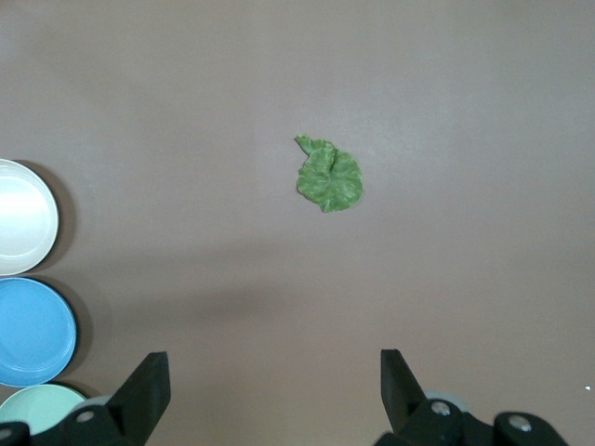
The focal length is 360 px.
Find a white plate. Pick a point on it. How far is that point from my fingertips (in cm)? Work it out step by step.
Where the fingertips would meet: at (276, 355), depth ≈ 16.4 cm
White plate: at (28, 203), depth ≈ 60.1 cm
Forward = object depth − fingertip depth = 60.1 − 16.4 = 43.7 cm
Right of the fingertips ≈ -44.7 cm
Down from the fingertips ≈ -9.4 cm
Total distance = √(forward² + right² + down²) = √(43.7² + (-44.7)² + (-9.4)²) = 63.2 cm
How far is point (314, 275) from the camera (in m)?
0.638
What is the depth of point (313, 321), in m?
0.646
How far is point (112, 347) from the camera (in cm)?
63.8
